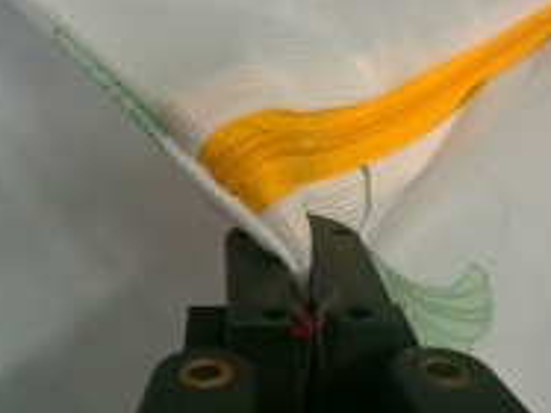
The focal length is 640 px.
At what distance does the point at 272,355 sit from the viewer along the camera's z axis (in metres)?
0.08

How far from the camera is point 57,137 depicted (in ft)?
0.47

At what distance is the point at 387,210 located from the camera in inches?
7.12

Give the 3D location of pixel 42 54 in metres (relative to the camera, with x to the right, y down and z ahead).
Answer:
(-0.056, -0.037, 0.153)

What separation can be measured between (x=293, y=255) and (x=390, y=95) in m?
0.10

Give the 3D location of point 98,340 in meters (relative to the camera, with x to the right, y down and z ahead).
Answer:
(-0.036, 0.027, 0.126)

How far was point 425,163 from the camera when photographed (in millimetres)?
198

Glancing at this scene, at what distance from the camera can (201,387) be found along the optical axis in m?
0.07

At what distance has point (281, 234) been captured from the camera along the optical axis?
0.10 metres

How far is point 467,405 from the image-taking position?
6.8cm

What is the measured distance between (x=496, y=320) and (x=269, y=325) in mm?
118

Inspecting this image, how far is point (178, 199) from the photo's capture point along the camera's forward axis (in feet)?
0.49

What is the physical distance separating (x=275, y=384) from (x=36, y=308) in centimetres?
6.4

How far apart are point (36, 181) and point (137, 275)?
0.03 m

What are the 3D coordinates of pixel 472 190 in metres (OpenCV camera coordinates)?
(0.059, -0.005, 0.200)

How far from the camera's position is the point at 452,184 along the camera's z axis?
19.8 cm

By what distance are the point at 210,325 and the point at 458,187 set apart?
128 mm
